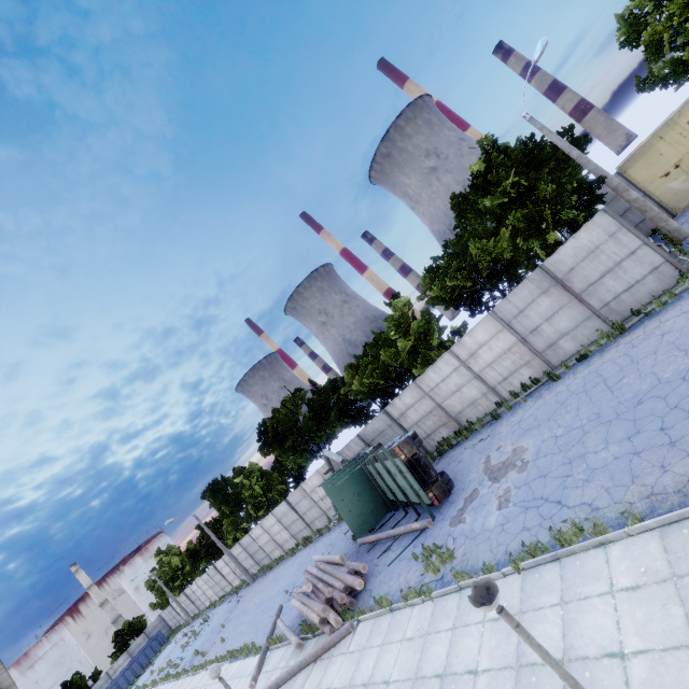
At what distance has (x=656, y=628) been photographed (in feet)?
16.7

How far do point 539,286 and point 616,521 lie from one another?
1012 cm

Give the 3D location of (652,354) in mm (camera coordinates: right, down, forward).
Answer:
(9240, 306, 10320)

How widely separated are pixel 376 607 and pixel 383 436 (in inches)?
395

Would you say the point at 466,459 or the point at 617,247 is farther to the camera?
the point at 466,459

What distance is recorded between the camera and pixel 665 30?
2475 centimetres

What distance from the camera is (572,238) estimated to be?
13328 millimetres

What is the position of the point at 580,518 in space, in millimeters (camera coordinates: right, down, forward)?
(5332, 3923, 7773)

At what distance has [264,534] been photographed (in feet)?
107

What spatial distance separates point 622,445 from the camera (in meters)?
8.47

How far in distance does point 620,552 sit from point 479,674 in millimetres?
3642

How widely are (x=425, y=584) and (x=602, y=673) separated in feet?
17.6

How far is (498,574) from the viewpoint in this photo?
827 cm

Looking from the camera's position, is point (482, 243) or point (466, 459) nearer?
point (466, 459)

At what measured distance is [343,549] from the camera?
768 inches

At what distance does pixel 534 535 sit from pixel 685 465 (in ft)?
11.6

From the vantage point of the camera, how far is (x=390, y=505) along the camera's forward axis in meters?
17.4

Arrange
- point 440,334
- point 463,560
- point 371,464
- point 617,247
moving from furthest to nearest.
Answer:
point 440,334
point 371,464
point 617,247
point 463,560

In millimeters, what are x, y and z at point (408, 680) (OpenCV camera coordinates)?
(1517, 7965, 8156)

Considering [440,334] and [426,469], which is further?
[440,334]

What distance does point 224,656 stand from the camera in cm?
2094

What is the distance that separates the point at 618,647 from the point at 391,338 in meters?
16.4

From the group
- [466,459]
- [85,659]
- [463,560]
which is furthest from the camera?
[85,659]
